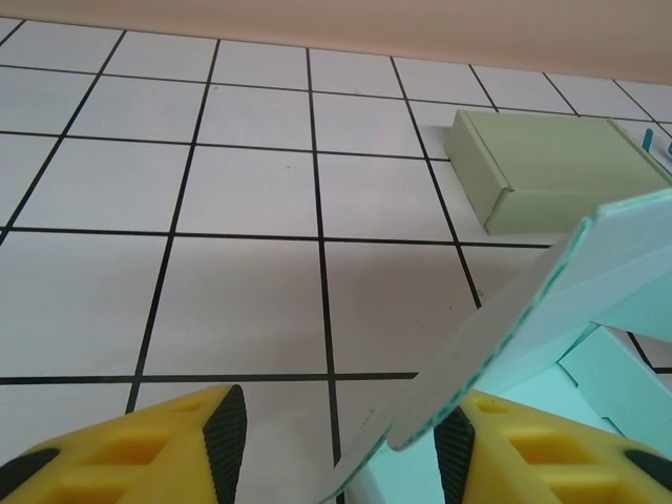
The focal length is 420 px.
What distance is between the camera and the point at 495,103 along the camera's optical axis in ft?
1.477

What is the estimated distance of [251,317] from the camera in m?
0.241

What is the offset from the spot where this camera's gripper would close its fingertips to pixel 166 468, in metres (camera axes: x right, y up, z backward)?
(-0.026, 0.003, 0.035)

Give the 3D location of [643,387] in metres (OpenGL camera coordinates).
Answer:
(0.149, -0.064, -0.198)

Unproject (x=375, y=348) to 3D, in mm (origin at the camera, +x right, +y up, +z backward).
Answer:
(24, -54, -239)

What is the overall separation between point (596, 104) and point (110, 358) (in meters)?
0.553

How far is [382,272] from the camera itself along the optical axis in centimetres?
27.6

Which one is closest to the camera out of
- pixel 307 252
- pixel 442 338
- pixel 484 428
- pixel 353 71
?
pixel 484 428

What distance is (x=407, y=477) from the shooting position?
19.5 cm

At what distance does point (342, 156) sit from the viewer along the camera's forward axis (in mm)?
351

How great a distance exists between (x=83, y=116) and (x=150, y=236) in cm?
15.5

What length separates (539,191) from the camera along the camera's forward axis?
0.951 feet

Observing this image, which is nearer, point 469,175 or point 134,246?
point 134,246

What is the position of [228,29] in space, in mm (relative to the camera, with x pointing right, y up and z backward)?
(-125, 265, -487)

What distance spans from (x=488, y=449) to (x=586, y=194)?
0.291 metres

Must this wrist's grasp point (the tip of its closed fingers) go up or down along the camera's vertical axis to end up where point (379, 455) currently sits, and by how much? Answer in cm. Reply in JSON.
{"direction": "down", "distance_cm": 6.3}

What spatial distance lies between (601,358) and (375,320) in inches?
4.73

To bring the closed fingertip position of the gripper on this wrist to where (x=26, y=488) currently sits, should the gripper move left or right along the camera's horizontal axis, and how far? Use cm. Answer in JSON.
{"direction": "left", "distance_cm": 4.3}

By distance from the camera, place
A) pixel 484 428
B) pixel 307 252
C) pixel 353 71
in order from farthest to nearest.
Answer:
1. pixel 353 71
2. pixel 307 252
3. pixel 484 428

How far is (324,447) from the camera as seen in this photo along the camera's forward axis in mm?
200

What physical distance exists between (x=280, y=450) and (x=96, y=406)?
0.300 ft

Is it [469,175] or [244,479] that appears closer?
[244,479]

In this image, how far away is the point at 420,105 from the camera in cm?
42.5

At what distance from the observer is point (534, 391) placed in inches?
8.95

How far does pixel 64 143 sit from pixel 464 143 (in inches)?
12.43

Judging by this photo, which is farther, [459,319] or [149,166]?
[149,166]

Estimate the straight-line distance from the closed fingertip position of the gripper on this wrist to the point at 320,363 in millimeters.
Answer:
137
